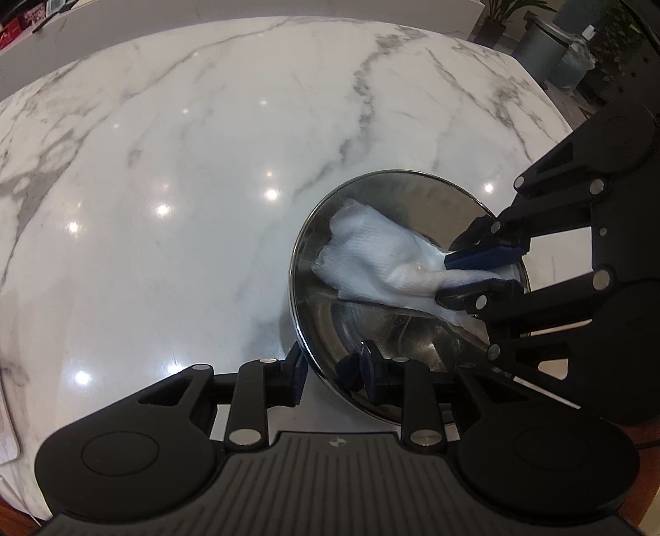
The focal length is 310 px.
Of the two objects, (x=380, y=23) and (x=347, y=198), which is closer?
(x=347, y=198)

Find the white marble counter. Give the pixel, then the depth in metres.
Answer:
(164, 185), 0.210 metres

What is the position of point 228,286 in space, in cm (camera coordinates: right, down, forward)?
(-7.0, 0.7, 19.3)

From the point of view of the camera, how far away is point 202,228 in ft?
0.668

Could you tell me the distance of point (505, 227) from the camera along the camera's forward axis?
0.142 meters

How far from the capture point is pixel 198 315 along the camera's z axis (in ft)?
0.601

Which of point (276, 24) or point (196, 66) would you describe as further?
point (276, 24)

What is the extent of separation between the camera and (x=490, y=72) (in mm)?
378

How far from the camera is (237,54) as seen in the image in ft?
0.928

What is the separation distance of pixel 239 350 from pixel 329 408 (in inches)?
2.61

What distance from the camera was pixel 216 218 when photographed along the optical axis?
20.8 centimetres

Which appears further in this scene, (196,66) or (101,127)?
(196,66)

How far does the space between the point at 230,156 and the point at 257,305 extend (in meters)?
0.127

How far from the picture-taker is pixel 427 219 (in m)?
0.179

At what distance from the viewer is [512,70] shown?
0.410 meters

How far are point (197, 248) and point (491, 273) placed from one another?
188mm

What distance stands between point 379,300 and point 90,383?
0.653ft

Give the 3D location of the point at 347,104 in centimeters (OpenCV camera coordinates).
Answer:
(1.2, -17.0, 27.4)
